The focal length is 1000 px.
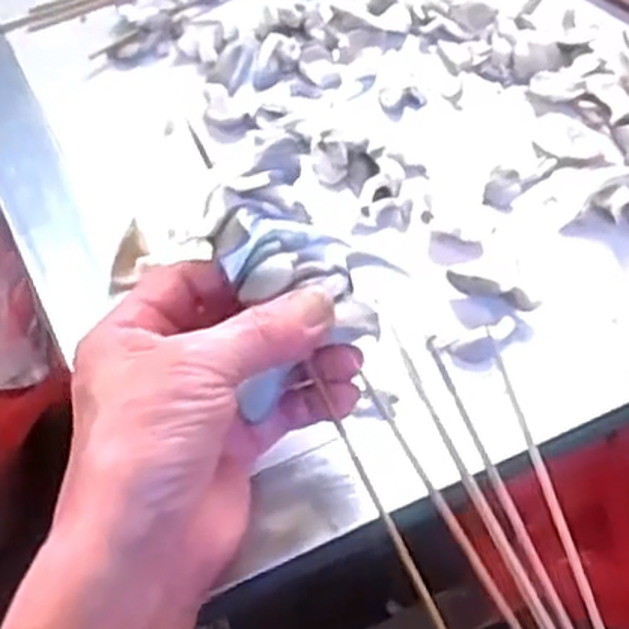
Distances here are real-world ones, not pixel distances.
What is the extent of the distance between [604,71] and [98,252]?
0.29m

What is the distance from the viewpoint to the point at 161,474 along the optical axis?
0.31 m

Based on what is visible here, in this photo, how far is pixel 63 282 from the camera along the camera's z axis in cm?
45.2

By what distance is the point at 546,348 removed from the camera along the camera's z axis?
0.45m

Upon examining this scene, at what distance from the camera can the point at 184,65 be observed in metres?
0.55

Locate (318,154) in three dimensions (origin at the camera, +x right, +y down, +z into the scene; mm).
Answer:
(2, -81, 501)

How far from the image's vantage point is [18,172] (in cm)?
49.7

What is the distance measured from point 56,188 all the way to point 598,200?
0.878ft

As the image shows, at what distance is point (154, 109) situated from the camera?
0.53 meters

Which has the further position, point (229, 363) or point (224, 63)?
point (224, 63)

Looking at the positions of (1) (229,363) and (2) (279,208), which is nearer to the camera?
(1) (229,363)

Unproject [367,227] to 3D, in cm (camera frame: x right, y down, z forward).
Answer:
(2.6, -4.2, 48.3)

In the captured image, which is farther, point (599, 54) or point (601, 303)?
point (599, 54)

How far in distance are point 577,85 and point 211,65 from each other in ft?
0.66

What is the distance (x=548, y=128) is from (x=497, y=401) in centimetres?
17.1

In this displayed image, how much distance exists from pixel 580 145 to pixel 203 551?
0.31m

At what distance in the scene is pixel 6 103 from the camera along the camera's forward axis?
1.717ft

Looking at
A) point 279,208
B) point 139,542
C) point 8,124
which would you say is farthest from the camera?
point 8,124

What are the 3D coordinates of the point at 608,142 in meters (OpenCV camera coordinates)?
(0.155, -0.091, 0.520)

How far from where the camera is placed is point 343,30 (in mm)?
564

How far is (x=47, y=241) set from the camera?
46.9 cm

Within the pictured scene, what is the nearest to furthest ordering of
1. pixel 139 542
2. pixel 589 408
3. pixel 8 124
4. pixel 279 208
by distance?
pixel 139 542
pixel 279 208
pixel 589 408
pixel 8 124

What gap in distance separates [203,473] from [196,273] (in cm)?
8.8
